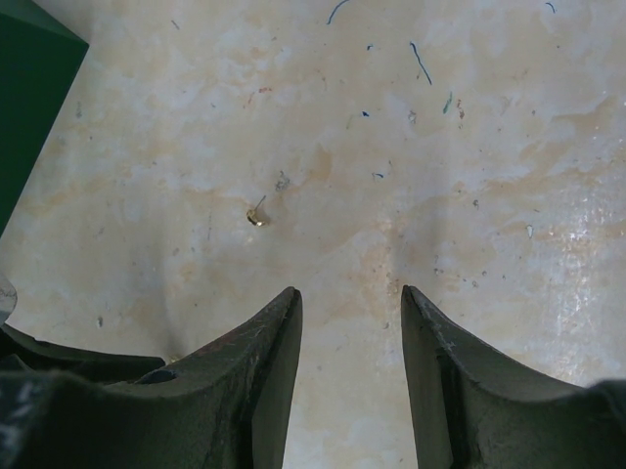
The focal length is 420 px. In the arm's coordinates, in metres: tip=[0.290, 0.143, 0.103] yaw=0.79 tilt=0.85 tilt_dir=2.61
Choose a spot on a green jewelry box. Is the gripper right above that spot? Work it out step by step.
Green jewelry box: pixel (12, 72)
Where the gripper would land: (396, 266)
Gap right in the picture ≈ -0.219 m
Gap up in the picture ≈ 0.110 m
Picture right, in the arm's axes = (cos(yaw), sin(yaw)) = (cos(0.79), sin(0.79)) = (0.704, 0.710)
Picture up, in the arm's axes = (-sin(yaw), cos(yaw)) = (-0.710, 0.704)
Move = gap right × picture right + gap up × picture up = -0.219 × (0.704, 0.710) + 0.110 × (-0.710, 0.704) = (-0.232, -0.078) m
New position = tip + move = (0.290, 0.143) + (-0.232, -0.078) = (0.058, 0.065) m
Length of the move = √((-0.232)² + (-0.078)²) = 0.245 m
Lined up (within 0.02 m)? 0.245 ≥ 0.02, so no
